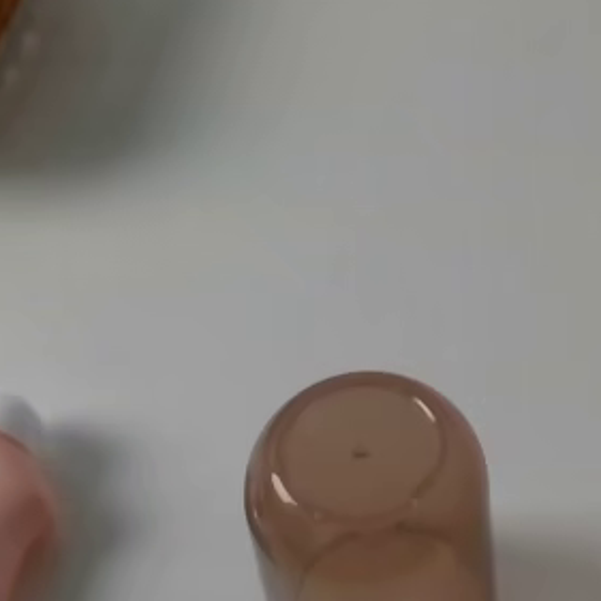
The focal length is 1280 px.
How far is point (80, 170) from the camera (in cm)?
53.1
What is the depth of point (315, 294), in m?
0.48
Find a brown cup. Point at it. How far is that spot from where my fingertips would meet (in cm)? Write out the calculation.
Where the fingertips would meet: pixel (497, 598), depth ≈ 12.0 cm
Brown cup: pixel (373, 546), depth ≈ 30.8 cm
Forward = object depth - fingertip depth = 30.8 - 12.0 = 18.8 cm
Right of the fingertips ≈ -2.2 cm
Down from the fingertips ≈ 3.6 cm
Straight-line distance = √(forward² + right² + down²) = √(18.8² + (-2.2)² + 3.6²) = 19.3 cm
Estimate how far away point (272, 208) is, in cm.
51.3
